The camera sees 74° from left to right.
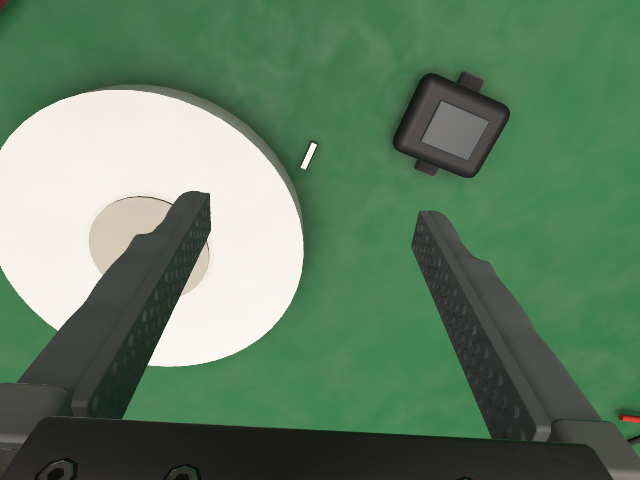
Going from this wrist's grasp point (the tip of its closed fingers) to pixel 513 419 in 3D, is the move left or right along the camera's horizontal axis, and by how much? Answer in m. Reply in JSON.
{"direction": "right", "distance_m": 0.042}

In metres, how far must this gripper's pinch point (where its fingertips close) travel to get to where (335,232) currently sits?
0.257

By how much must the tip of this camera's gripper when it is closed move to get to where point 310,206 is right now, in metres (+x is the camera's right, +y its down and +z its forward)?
(-0.007, -0.025, 0.242)

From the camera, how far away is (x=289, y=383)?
20.22 inches

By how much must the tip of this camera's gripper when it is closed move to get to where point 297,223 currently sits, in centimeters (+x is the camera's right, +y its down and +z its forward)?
(-1.8, -0.7, 21.2)

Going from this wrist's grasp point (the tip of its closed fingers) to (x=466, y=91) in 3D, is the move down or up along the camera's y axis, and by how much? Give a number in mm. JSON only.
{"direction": "up", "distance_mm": 115}

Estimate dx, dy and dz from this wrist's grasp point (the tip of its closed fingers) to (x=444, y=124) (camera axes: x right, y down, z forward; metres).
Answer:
(0.107, -0.089, 0.187)

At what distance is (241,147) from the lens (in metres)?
0.347

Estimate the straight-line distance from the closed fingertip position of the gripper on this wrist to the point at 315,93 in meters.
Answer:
0.229

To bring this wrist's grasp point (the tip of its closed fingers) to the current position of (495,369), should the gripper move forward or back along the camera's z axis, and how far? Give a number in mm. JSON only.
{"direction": "back", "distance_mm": 72}

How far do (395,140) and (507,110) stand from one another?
96mm

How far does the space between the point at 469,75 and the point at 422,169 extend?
3.41 inches

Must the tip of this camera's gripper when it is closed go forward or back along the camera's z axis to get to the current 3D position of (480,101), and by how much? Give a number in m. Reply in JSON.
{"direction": "forward", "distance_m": 0.183}

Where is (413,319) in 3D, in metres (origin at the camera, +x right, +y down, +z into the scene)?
(0.106, 0.090, 0.477)

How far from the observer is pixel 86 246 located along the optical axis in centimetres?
38.3

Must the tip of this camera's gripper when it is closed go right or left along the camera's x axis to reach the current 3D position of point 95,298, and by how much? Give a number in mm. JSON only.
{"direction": "left", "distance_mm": 50}

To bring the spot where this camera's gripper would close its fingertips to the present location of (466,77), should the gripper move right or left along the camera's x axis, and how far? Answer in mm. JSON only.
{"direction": "right", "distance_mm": 125}

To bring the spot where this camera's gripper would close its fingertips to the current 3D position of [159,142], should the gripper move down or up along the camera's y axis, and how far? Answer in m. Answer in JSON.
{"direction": "up", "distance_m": 0.071}

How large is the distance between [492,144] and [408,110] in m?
0.081

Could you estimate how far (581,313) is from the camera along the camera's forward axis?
18.94 inches
